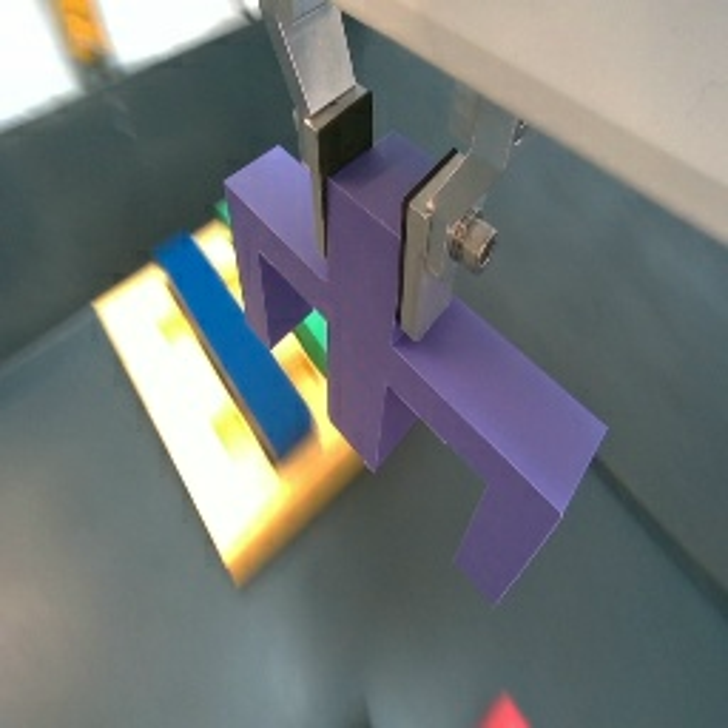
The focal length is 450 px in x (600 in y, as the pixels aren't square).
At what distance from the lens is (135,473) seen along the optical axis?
15.87 inches

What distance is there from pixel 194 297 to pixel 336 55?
29.8 centimetres

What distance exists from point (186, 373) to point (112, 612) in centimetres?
15.5

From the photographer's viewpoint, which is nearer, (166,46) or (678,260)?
(678,260)

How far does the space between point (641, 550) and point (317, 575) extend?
0.289 metres

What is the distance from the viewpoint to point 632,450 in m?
0.404

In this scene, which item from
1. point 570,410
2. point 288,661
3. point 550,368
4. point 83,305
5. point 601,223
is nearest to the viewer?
point 570,410

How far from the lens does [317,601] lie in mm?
363

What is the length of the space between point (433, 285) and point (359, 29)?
20.42 inches

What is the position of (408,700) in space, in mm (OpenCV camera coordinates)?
(40, 193, 336)

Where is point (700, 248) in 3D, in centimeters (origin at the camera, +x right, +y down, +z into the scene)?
(29.1, -7.3, 37.1)

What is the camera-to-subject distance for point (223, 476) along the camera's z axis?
35.0 cm

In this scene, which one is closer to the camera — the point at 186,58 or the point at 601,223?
the point at 601,223

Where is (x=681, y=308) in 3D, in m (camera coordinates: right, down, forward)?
(0.281, -0.036, 0.380)

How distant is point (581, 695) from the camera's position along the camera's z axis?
342 mm

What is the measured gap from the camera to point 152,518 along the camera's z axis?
386 millimetres

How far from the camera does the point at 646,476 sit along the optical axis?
399mm

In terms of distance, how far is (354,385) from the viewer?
183mm

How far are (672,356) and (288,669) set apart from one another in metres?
0.378

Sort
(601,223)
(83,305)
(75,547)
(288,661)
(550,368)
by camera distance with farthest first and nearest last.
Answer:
(83,305) > (550,368) > (601,223) > (75,547) > (288,661)

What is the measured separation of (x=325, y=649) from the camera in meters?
0.348

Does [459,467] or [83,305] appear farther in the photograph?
[83,305]

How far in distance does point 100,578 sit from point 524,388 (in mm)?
366
